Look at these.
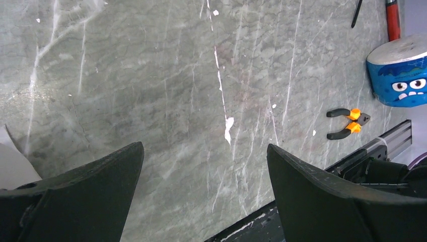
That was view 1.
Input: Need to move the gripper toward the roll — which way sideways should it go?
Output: right
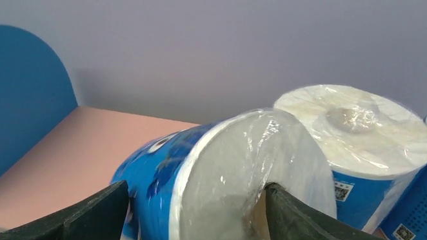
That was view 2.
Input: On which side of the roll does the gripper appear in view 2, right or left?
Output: left
